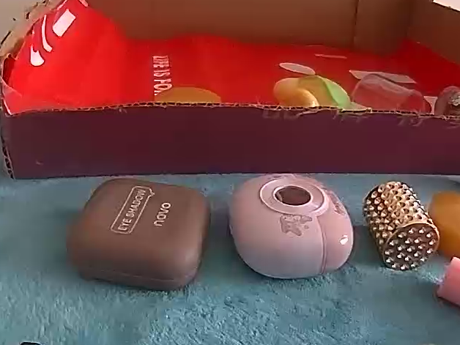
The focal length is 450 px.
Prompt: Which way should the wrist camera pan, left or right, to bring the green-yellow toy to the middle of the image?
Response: right

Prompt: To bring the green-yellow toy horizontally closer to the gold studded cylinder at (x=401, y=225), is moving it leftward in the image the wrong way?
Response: yes

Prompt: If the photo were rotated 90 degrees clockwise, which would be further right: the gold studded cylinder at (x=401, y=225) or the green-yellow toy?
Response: the green-yellow toy

